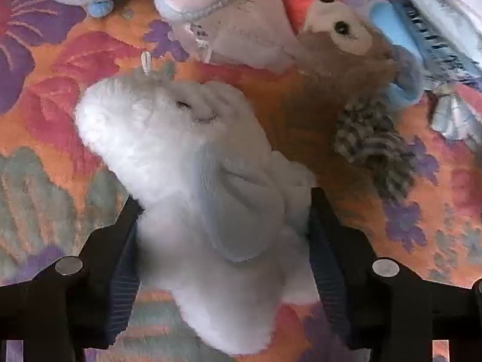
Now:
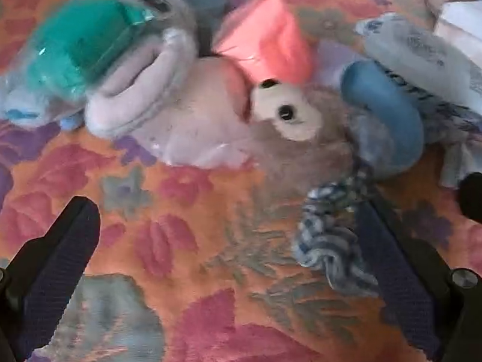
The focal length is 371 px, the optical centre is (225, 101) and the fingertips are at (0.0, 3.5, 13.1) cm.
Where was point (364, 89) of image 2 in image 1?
[381, 29]
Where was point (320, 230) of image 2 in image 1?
[364, 135]
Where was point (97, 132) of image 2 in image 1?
[167, 14]
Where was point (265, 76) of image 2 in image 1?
out of view
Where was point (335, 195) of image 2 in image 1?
[368, 110]
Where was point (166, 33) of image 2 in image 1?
out of view
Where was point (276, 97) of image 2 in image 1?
[333, 13]
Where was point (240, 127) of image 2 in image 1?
[291, 35]
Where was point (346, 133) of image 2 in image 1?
[390, 56]
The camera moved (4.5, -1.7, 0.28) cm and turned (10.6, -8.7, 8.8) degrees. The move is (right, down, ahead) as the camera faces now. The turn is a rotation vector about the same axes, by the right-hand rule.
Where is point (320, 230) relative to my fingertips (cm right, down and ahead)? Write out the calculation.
Match in image 1: (364, 135)
Lens distortion: noticeable, but triangulation still works here
Without the rotation = (364, 135) rotated by (-10.6, 8.7, -8.8) degrees = (448, 182)
Shift in x = 448 - 320 = 128 px
Pixels from centre = 448 - 225 = 223 px
Depth = (focal length × move right - pixels from centre × move ahead) / shift = (371 × 4.5 - 223 × 0.28) / 128 = (1669.5 - 62.44) / 128 = 1607.06 / 128 = 12.6 cm
Right of the camera ≈ 3.4 cm
Down from the camera ≈ 4.7 cm
Offset = (right, down, depth) - fingertips = (3.4, 4.7, 12.6) - (0.0, 3.5, 13.1) = (3.4, 1.2, -0.5) cm
If I closed now, would that point be between the fingertips? maybe
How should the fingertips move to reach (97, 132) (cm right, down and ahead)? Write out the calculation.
Match in image 1: (167, 14)
Lens distortion: small
Without the rotation = (167, 14) rotated by (-10.6, 8.7, -8.8) degrees = (217, 90)
Shift in x = 217 - 97 = 120 px
Pixels from centre = 217 - 225 = -8 px
Depth = (focal length × move right - pixels from centre × move ahead) / shift = (371 × 4.5 - (-8) × 0.28) / 120 = (1669.5 - (-2.24)) / 120 = 1671.74 / 120 = 13.9 cm
Right of the camera ≈ -5.0 cm
Down from the camera ≈ 1.2 cm
Offset = (right, down, depth) - fingertips = (-5.0, 1.2, 13.9) - (0.0, 3.5, 13.1) = (-5.0, -2.3, 0.8) cm
If I closed now, would that point be between the fingertips? no
